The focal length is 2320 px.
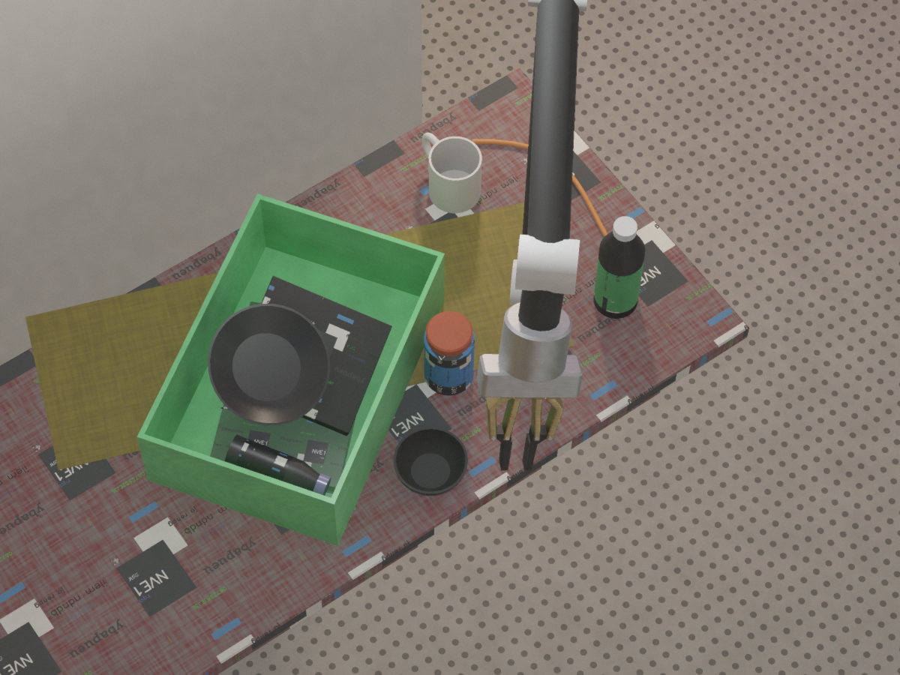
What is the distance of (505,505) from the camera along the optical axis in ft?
12.709

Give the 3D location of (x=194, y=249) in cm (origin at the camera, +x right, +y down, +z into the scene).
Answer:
(-39.9, -13.8, 363.2)

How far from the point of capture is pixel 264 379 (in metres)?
2.916

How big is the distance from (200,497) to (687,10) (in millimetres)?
1838

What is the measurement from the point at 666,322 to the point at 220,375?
601 mm

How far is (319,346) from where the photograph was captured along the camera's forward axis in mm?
2924

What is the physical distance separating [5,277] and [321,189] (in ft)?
1.717

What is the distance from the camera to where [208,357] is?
9.459 feet

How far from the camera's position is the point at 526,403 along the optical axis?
9.864 ft

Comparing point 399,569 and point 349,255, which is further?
point 399,569

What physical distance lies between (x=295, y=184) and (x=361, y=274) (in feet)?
2.027

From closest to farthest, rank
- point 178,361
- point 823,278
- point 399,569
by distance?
1. point 178,361
2. point 399,569
3. point 823,278

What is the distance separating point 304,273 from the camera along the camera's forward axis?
10.163 ft

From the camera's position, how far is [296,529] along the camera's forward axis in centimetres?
290.6

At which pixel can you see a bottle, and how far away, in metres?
[619,270], 2.964 metres

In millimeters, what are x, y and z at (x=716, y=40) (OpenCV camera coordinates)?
(500, -556, 4355)

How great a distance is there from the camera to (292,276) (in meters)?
3.095

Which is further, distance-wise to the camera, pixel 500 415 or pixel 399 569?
pixel 399 569
